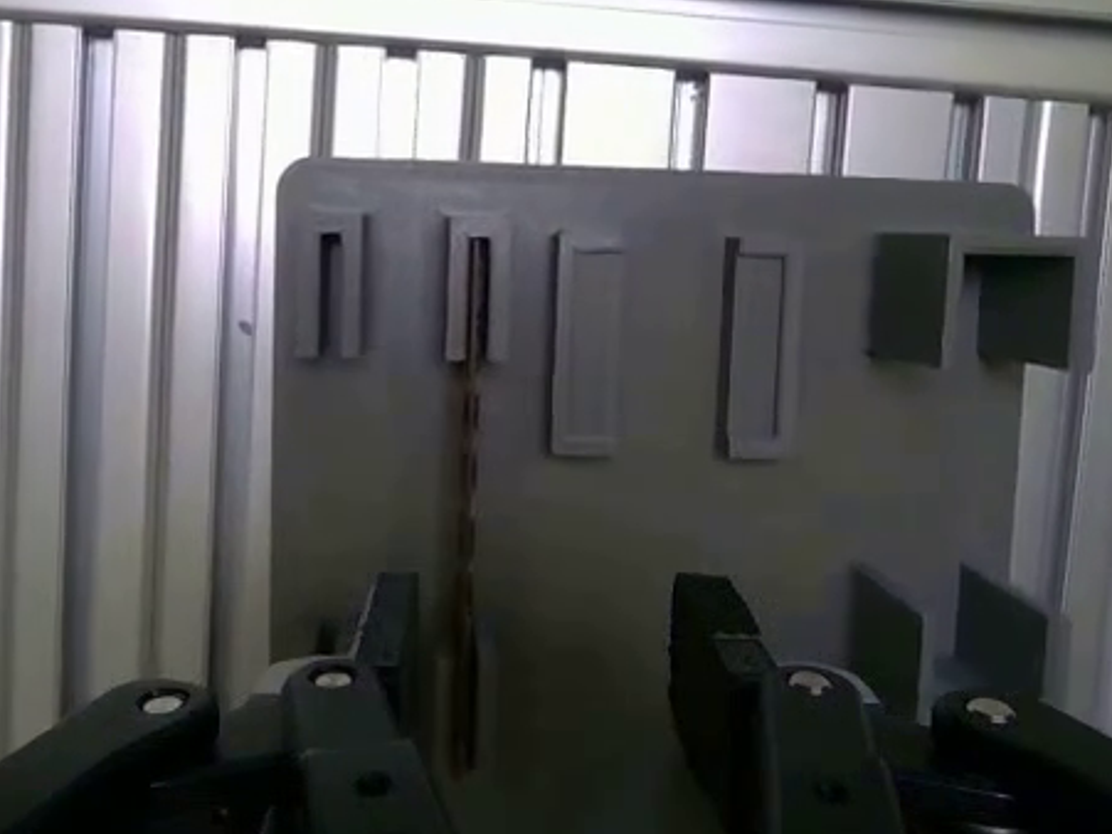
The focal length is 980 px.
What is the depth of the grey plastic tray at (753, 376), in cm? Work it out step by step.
Real size: about 20.5 cm
Edges: (275, 505), (1010, 531)
Size in pixels = sqrt((1010 - 275)^2 + (531 - 505)^2) = 735 px
Distance = focal length * real size / size in pixels = 980 * 20.5 / 735 = 27.3 cm
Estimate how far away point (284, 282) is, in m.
0.250
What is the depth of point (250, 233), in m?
0.260
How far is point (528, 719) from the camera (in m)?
0.267
